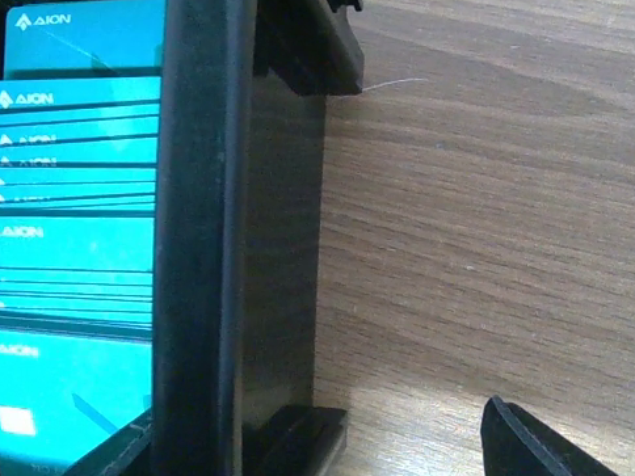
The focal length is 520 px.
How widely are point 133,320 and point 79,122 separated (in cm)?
5.3

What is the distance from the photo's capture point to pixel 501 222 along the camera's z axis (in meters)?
0.124

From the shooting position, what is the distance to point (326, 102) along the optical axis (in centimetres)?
13.6

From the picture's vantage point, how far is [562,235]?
121 mm

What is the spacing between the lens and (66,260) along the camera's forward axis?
0.130 meters

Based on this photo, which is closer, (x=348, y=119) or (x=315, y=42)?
(x=315, y=42)

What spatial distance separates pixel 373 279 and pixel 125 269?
0.062m

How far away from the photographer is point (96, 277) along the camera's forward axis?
128 mm

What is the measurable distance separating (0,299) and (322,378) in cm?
8.7

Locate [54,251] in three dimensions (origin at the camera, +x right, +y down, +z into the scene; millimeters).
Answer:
(-67, 3, 131)

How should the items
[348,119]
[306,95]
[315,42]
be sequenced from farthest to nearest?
1. [348,119]
2. [306,95]
3. [315,42]

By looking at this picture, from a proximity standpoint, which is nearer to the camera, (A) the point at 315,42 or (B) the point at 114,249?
(A) the point at 315,42

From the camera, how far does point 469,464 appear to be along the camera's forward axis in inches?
4.90

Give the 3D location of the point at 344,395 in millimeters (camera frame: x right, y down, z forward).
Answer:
(7, 41, 133)

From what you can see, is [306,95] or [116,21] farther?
[116,21]

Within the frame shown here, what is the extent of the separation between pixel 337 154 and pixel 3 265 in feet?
0.303

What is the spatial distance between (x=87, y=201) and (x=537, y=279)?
4.44 inches

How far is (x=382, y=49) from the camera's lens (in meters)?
0.133

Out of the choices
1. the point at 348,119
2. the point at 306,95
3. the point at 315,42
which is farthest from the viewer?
the point at 348,119

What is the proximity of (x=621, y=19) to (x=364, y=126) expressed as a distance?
0.065 metres

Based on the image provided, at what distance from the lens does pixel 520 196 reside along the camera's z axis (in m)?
0.123

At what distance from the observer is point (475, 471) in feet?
0.407

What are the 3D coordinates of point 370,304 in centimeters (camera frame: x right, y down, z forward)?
(1.4, 1.7, 13.2)
